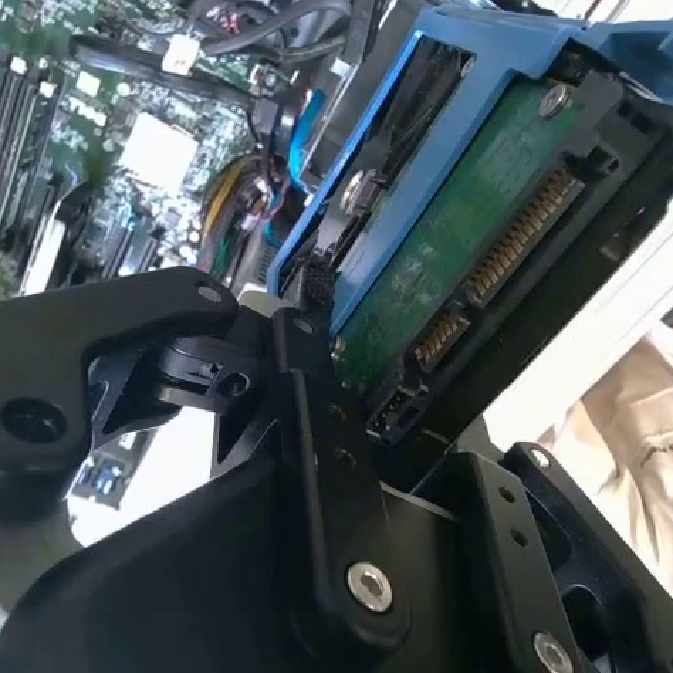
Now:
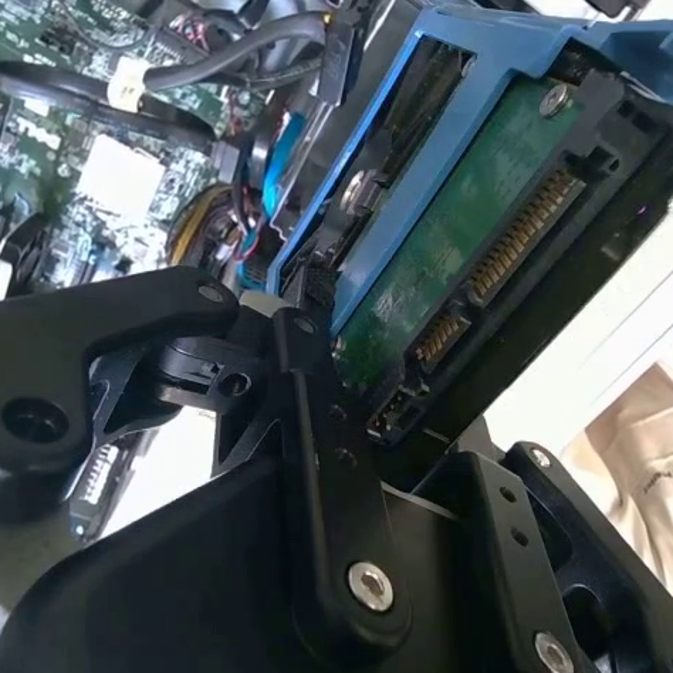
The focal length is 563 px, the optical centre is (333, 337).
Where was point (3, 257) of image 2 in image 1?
[58, 218]
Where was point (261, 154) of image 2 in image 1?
[289, 122]
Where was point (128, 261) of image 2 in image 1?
[162, 230]
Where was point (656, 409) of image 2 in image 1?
[653, 390]
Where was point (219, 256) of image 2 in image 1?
[244, 225]
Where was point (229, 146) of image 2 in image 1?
[267, 103]
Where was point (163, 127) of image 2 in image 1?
[213, 89]
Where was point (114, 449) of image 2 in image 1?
hidden
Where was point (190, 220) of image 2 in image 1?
[223, 186]
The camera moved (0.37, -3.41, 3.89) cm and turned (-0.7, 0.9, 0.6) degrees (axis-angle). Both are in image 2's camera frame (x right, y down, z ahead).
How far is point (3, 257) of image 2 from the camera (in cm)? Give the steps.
Same point in image 1: (58, 218)
Lens distortion: small
With the camera's turn undone = (58, 218) rotated by (0.7, -0.9, -0.6) degrees = (45, 213)
Shift in y = 213 − 257 = -44 px
Pixels from centre = 213 − 337 = -124 px
Depth = (focal length × move down − pixels from centre × move ahead) ÷ shift = (563 × (-3.41) − (-124) × 3.89) ÷ (-44) = (-1919.83 − (-482.36)) ÷ (-44) = -1437.47 ÷ (-44) = 32.7 cm
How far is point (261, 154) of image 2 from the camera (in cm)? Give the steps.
Same point in image 1: (289, 122)
Lens distortion: small
With the camera's turn undone = (289, 122) rotated by (0.7, -0.9, -0.6) degrees = (278, 114)
Shift in y = 114 − 154 = -40 px
Pixels from centre = 114 − 337 = -223 px
Depth = (focal length × move down − pixels from centre × move ahead) ÷ shift = (563 × (-3.41) − (-223) × 3.89) ÷ (-40) = (-1919.83 − (-867.47)) ÷ (-40) = -1052.36 ÷ (-40) = 26.3 cm
